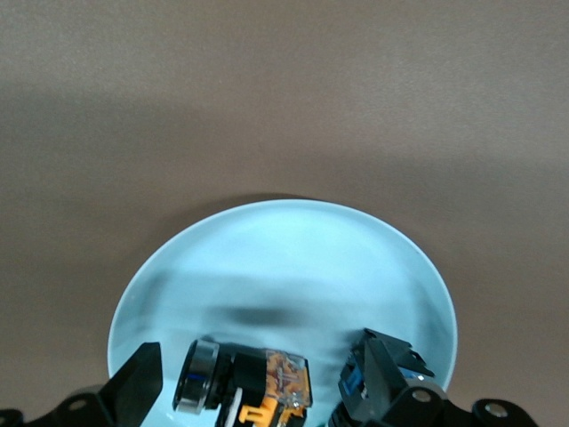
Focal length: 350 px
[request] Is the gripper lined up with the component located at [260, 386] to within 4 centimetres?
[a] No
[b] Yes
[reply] b
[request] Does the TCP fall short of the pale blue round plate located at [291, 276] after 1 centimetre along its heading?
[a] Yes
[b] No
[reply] a
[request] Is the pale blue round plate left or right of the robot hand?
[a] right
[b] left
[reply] a
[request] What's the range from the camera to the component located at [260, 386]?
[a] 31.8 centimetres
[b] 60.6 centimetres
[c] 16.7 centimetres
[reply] c
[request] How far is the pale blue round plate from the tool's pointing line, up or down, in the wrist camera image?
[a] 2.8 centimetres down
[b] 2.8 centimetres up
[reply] b
